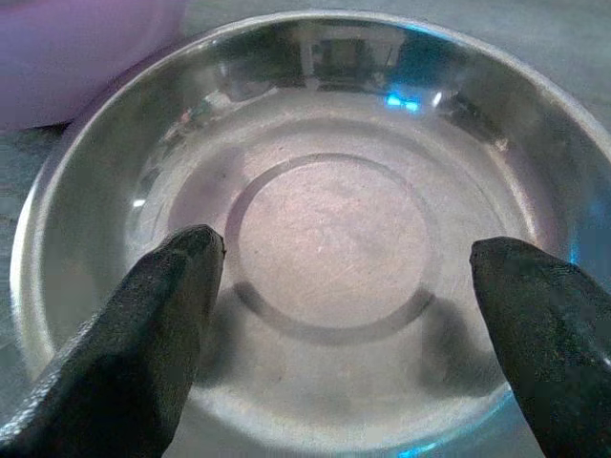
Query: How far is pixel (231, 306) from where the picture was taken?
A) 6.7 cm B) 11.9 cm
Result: B
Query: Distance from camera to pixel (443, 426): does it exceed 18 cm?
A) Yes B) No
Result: B
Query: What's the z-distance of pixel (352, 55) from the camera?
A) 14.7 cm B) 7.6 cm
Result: A
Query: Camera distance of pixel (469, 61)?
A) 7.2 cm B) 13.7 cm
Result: B
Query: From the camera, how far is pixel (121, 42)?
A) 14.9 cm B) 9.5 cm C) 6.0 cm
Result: A
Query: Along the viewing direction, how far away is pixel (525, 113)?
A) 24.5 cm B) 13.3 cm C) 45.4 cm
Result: B
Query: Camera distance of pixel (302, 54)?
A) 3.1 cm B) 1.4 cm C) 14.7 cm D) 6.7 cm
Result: C
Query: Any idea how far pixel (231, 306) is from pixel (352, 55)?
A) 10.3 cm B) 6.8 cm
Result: A
